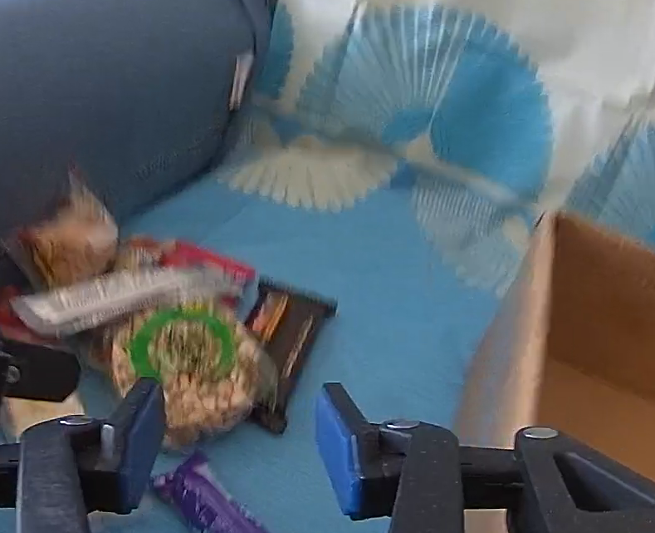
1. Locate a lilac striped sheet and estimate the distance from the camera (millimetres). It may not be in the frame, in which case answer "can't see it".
can't see it
2. Could you work out the distance between the point at (325, 500) and the point at (401, 360)? Report lengths in millimetres.
137 millimeters
3. At which pixel can you see a purple wrapper, and how far away, in millimetres? It may not be in the frame, in which case answer "can't see it".
(219, 511), 278 millimeters
